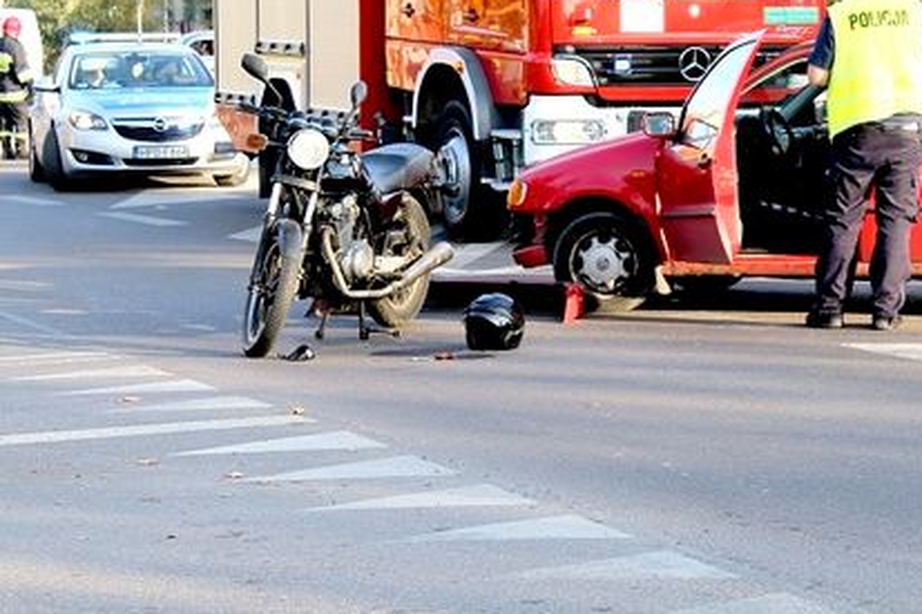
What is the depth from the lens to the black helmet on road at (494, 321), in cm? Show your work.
Opposite edges: (463, 321), (525, 321)
True span across the view ~ 28.9 cm
Apparent span = 525 - 463 = 62 px
Focal length ~ 2760 px
Depth = focal length * true span / apparent span = 2760 * 28.9 / 62 = 1286.5 cm
